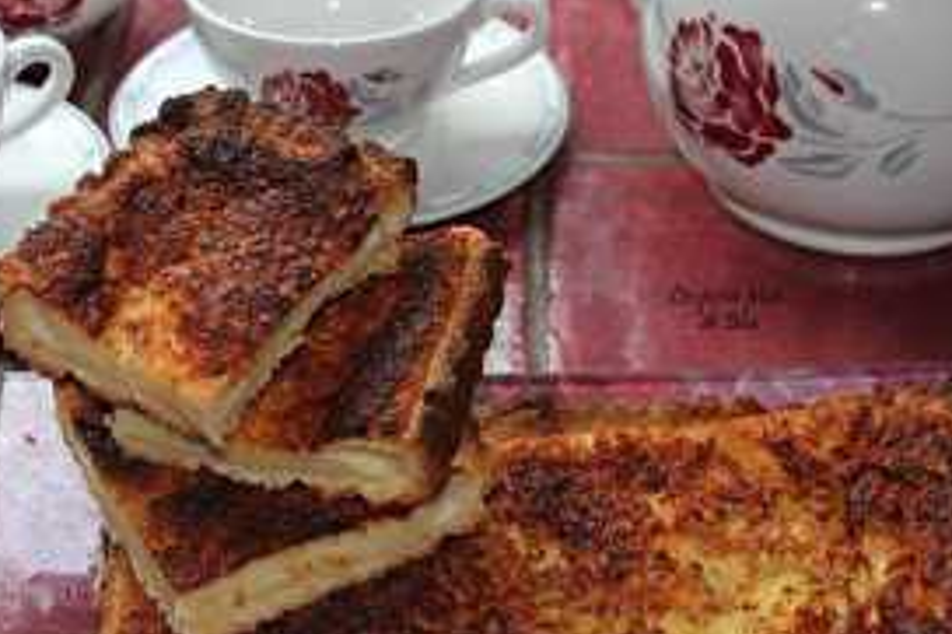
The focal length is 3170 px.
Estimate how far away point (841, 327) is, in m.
1.064
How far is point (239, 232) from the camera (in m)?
0.932
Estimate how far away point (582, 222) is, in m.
1.119
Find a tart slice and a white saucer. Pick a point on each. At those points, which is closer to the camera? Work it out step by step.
Tart slice: pixel (246, 534), depth ≈ 89.0 cm
White saucer: pixel (442, 141), depth ≈ 114.2 cm
Compare the depths: 89.0 < 114.2
Closer to the camera: tart slice
